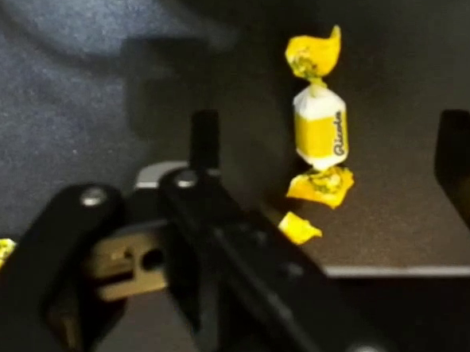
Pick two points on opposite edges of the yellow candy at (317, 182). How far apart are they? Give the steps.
Actual size ≈ 1.8 cm
Edge pixels: (296, 177), (348, 190)
Size in the image = √((348 - 296)² + (190 - 177)²) = 54 px
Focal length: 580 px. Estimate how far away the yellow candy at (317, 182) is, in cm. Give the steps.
Depth = focal length · actual size / size in the image = 580 · 1.8 / 54 = 19.3 cm
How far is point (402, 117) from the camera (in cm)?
19.2
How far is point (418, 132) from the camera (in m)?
0.19
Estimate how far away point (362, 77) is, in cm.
18.6
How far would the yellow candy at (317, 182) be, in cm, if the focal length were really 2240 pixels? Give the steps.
Depth = focal length · actual size / size in the image = 2240 · 1.8 / 54 = 74.7 cm
